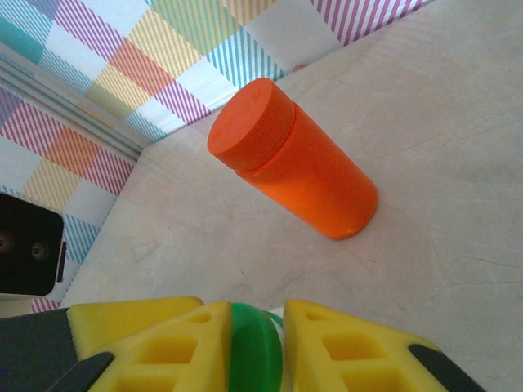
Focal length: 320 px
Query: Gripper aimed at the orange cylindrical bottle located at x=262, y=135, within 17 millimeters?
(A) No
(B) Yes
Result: A
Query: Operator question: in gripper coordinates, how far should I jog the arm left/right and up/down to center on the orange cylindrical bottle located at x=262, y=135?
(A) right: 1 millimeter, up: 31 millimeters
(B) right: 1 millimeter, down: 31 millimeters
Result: A
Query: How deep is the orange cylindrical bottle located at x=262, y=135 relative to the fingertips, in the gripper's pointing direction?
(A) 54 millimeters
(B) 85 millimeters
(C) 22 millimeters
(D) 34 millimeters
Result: B
